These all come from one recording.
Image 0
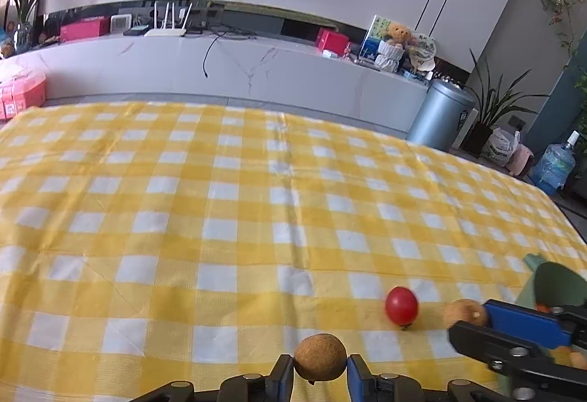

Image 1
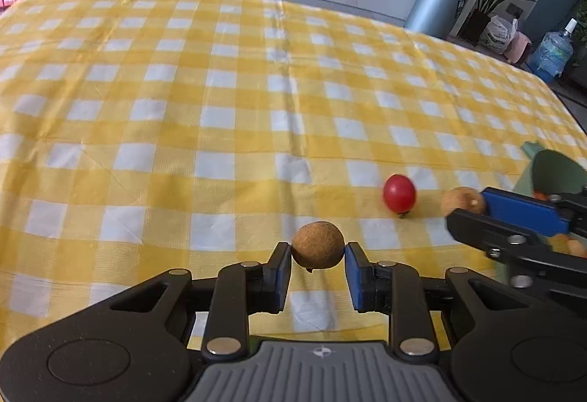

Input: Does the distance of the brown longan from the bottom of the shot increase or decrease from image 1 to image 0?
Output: Decrease.
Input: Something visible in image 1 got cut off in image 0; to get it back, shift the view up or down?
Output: Down.
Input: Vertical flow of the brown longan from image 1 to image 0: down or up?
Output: Down.
